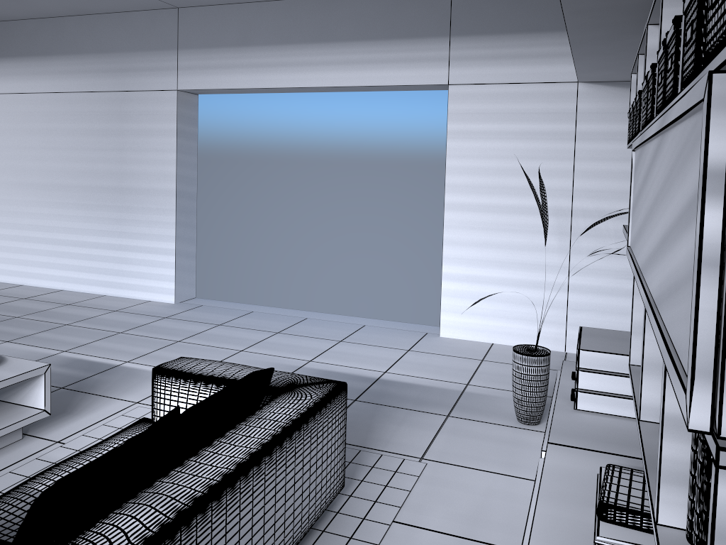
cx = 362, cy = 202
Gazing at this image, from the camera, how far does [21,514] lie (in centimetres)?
208

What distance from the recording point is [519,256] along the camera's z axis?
208 inches

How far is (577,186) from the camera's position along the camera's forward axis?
510 cm

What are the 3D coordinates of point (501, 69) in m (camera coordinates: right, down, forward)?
(1.17, -1.12, 5.27)

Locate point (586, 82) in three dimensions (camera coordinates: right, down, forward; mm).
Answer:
(1803, -969, 5038)

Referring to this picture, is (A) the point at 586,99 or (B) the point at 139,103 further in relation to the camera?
(B) the point at 139,103

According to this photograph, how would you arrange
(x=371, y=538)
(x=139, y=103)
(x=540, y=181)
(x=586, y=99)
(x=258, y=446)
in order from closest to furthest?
(x=258, y=446) < (x=371, y=538) < (x=540, y=181) < (x=586, y=99) < (x=139, y=103)

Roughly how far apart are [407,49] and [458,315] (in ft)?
7.85

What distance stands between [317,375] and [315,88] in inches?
109

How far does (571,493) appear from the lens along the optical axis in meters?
2.03

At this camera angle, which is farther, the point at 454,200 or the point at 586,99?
the point at 454,200

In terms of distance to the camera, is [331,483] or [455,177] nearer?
[331,483]

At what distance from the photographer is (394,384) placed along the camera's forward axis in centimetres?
429

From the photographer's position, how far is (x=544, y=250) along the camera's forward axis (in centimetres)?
521

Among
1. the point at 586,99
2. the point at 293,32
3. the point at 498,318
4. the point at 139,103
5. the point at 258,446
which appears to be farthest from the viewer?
the point at 139,103

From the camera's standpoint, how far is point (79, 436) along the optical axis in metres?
3.36

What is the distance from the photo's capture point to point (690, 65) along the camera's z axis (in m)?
1.03

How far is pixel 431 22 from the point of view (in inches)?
215

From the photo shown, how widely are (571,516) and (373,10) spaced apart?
464 cm

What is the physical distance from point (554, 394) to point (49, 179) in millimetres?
6149

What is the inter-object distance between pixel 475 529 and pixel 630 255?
139cm

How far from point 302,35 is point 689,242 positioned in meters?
5.42

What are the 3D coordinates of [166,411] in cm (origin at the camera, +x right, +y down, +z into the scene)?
(-89, 94, 282)
